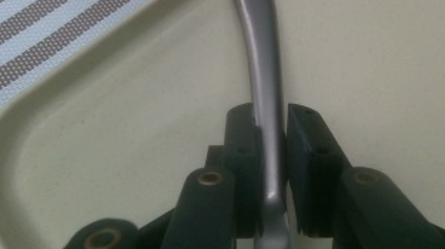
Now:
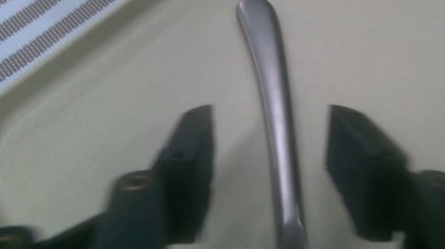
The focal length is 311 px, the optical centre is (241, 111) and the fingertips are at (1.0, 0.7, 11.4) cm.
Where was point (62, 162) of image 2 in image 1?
[88, 168]
